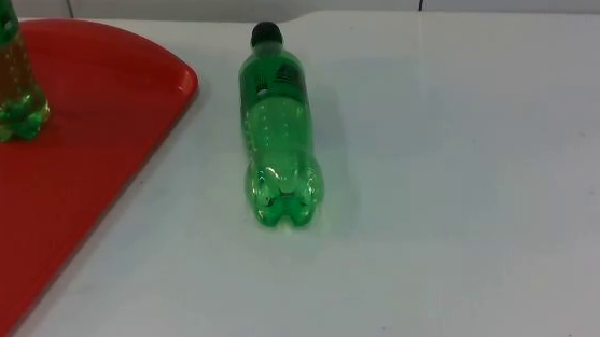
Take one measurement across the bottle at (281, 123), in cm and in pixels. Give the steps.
Real size ≈ 5.5 cm
Edge pixels: (243, 126), (310, 122)
Apparent size = √((310 - 243)² + (126 - 122)²) = 67 px
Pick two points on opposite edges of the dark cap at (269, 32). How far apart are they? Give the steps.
Real size ≈ 2.6 cm
Edge pixels: (252, 35), (280, 31)
Apparent size = √((280 - 252)² + (35 - 31)²) = 28 px
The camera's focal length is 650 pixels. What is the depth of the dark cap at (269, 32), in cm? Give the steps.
Depth = focal length · real size / apparent size = 650 · 2.6 / 28 = 60.4 cm
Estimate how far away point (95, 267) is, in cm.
49.7
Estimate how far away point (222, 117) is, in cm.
60.7
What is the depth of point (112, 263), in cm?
49.9
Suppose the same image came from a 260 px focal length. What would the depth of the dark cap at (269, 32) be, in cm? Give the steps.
Depth = focal length · real size / apparent size = 260 · 2.6 / 28 = 24.1 cm
